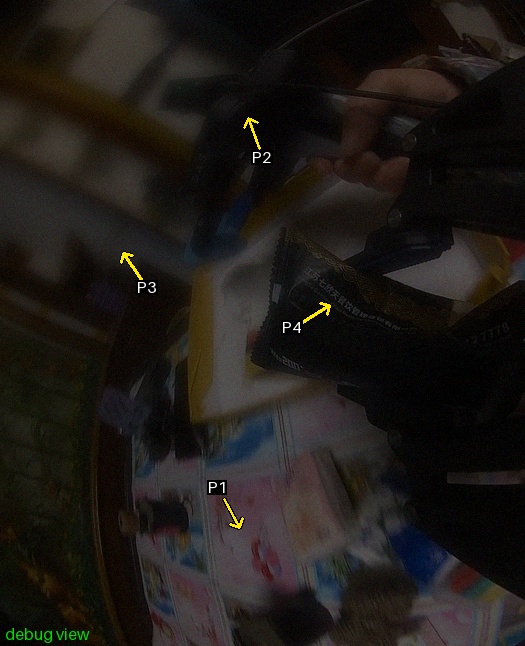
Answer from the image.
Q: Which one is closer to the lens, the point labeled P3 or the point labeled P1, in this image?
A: the point labeled P1
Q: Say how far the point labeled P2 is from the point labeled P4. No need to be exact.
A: 5 inches
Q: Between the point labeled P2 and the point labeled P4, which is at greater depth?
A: the point labeled P2
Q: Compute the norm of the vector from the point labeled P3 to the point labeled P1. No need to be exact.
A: 66 inches
